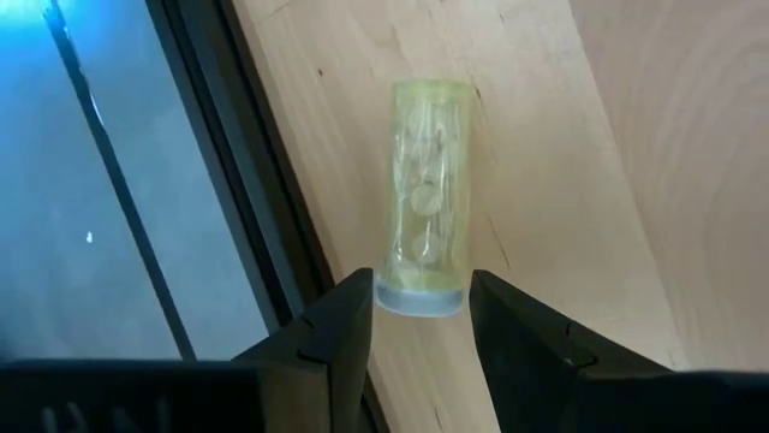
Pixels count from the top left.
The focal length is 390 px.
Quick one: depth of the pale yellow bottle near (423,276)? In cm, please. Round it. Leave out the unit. 11
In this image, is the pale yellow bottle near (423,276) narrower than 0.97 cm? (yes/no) no
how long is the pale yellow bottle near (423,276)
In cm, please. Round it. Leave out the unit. 7
